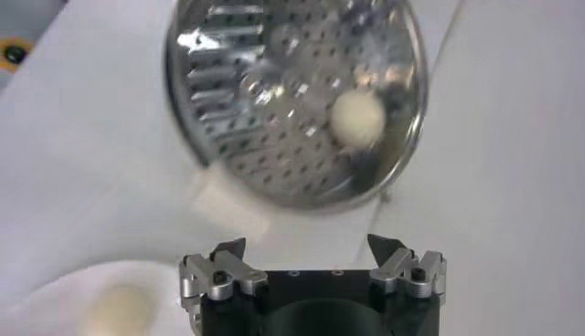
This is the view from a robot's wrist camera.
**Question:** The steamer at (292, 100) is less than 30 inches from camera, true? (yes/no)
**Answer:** Yes.

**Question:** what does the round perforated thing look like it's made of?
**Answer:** Shiny metal, probably stainless steel.

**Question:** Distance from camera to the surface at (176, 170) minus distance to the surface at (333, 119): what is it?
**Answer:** The surface at (176, 170) sits deeper in the scene than the surface at (333, 119), by 2.5 inches.

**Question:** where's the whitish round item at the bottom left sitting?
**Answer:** It's on a white plate or shallow dish.

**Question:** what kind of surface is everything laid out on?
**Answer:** A plain, pale, whitish flat surface with a visible seam or edge line.

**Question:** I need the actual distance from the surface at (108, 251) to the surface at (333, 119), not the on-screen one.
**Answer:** The distance separating the surface at (108, 251) and the surface at (333, 119) is roughly 13.8 inches.

